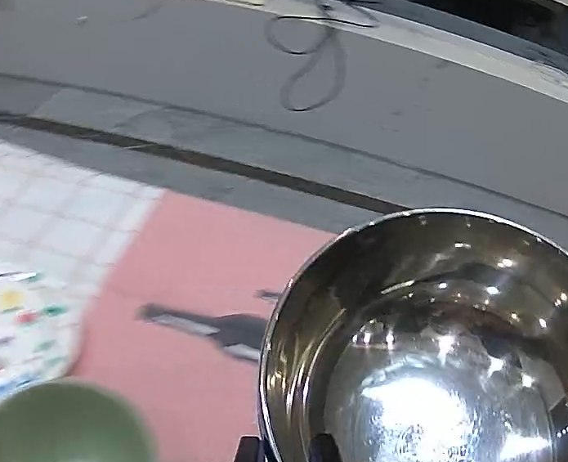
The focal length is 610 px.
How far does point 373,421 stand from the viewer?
180 mm

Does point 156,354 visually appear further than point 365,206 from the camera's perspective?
No

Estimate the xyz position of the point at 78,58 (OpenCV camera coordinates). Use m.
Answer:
(-0.521, -0.451, 1.459)

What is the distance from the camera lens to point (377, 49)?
1311 mm

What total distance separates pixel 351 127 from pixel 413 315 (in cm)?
126.7

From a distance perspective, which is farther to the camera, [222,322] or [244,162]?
[244,162]

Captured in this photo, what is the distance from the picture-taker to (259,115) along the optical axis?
1.455 meters

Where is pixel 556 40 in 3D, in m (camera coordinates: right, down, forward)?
(0.713, -0.523, 1.451)

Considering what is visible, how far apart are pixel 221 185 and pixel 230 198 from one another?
0.052 meters

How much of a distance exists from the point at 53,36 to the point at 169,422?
1.359m

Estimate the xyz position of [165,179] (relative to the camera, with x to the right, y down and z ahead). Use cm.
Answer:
(-24.3, -10.9, 123.9)

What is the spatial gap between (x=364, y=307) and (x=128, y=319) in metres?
0.250

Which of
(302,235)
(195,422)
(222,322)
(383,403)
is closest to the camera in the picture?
(383,403)

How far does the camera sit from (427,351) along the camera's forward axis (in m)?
0.194

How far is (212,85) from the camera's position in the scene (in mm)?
1431

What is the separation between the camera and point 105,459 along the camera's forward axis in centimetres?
29.4

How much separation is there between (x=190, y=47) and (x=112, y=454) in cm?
123.3

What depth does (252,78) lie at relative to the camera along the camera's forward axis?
4.607 ft

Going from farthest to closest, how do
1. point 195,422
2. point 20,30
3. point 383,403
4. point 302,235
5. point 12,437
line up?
1. point 20,30
2. point 302,235
3. point 195,422
4. point 12,437
5. point 383,403

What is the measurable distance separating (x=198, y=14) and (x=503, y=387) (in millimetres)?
1304

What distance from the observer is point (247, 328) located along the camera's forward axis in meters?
0.418

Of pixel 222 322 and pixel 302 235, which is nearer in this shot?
pixel 222 322

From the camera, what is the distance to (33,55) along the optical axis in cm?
147.1
